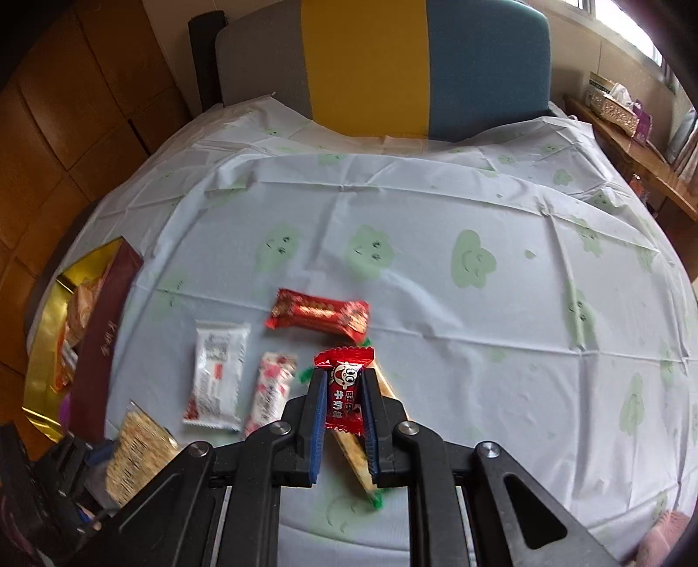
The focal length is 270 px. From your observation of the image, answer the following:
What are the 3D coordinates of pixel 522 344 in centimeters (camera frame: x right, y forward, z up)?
(14.6, 18.2, -3.2)

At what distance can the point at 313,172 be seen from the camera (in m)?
0.31

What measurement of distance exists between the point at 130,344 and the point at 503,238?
41.7cm

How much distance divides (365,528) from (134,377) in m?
0.25

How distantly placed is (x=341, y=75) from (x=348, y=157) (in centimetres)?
54.5

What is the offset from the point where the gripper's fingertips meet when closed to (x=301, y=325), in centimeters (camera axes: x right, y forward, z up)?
(-3.4, 8.1, 2.1)

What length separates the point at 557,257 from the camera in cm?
21.1

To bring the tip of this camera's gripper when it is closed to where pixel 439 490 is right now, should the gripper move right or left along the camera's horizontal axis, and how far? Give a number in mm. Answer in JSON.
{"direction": "right", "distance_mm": 21}

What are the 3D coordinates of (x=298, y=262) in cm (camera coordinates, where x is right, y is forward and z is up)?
(-4.2, 24.9, 4.0)

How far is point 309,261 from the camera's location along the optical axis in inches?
9.75

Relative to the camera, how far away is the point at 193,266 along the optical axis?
0.27 metres

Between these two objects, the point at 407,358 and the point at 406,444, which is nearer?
the point at 406,444

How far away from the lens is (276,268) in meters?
0.25

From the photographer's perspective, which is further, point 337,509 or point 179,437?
point 179,437

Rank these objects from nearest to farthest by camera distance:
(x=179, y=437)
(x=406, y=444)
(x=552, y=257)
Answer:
(x=406, y=444)
(x=179, y=437)
(x=552, y=257)

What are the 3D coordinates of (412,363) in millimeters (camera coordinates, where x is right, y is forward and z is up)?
(51, 191, -43)

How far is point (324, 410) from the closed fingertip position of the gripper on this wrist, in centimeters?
3.6

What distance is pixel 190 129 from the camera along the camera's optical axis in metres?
0.61

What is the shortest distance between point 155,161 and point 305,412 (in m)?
0.81

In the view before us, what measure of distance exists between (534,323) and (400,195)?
0.629ft

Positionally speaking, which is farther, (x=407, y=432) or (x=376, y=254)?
(x=376, y=254)

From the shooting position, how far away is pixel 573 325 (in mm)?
178

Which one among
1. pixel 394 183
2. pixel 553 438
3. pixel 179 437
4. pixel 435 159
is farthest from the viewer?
pixel 435 159

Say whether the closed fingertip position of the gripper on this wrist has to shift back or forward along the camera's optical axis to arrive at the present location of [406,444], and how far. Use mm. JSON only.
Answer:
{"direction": "back", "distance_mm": 58}

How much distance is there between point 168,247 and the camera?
0.975 feet

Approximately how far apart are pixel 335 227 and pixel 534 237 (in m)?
0.22

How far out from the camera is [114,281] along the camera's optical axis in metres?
0.23
